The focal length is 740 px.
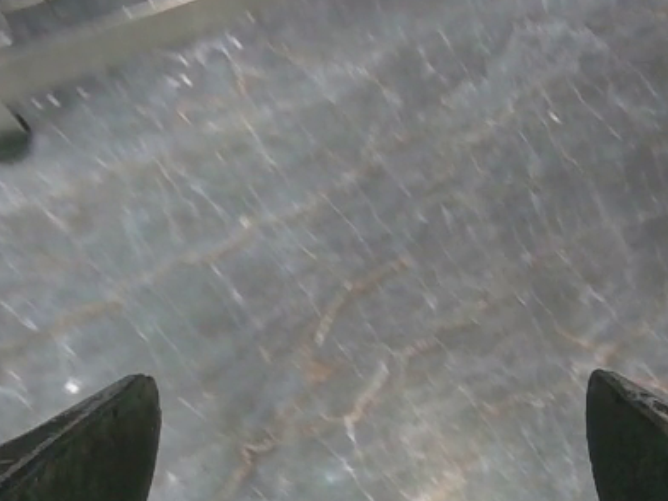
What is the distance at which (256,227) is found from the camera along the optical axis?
1.148 feet

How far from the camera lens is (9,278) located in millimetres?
331

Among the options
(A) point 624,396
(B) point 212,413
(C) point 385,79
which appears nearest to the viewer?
(A) point 624,396

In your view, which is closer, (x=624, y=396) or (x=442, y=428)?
(x=624, y=396)

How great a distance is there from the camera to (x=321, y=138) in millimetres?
364

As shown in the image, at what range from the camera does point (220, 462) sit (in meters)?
0.323

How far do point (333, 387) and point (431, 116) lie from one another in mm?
144

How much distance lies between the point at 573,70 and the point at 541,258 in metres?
0.105

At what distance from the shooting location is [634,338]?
36.0cm

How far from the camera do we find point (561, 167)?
1.236 ft

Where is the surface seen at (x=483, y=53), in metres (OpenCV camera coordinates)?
(0.078, -0.102, 0.386)

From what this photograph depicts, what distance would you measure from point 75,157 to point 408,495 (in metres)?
0.217

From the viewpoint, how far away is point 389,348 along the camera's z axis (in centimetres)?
34.4

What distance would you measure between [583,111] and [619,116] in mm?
21

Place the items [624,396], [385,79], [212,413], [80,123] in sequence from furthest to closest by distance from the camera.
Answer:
[385,79], [80,123], [212,413], [624,396]

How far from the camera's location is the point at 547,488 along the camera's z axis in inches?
13.28

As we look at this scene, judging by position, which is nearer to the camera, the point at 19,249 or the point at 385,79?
the point at 19,249

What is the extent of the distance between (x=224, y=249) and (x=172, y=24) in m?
0.099

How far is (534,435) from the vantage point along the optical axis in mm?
343

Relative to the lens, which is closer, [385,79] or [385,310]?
[385,310]

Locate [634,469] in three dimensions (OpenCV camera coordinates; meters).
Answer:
(0.049, 0.036, 0.115)

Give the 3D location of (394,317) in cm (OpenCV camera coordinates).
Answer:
(2.9, 3.2, 34.8)

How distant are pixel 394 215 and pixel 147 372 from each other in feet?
0.447
